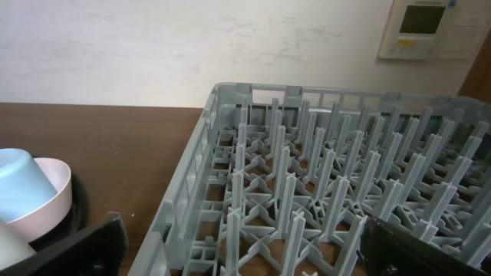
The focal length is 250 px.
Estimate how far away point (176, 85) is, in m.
0.596
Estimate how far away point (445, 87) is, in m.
0.618
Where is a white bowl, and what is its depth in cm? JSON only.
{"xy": [36, 223], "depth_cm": 26.3}
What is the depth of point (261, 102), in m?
0.509
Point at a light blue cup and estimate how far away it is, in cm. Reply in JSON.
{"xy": [28, 191], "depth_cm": 26.1}
